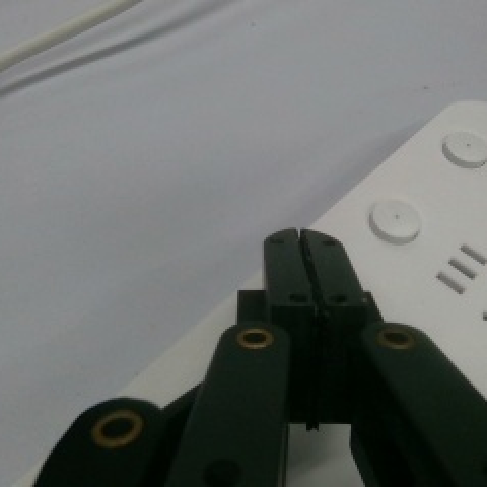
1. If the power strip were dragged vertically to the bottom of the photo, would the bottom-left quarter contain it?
no
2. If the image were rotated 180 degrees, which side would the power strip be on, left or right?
left
